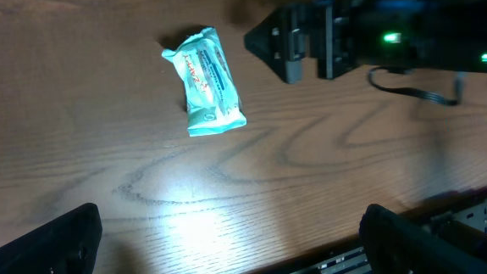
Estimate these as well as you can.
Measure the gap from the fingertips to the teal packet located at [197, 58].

23.2 centimeters

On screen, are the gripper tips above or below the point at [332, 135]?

below

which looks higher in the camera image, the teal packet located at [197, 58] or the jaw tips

the teal packet located at [197, 58]

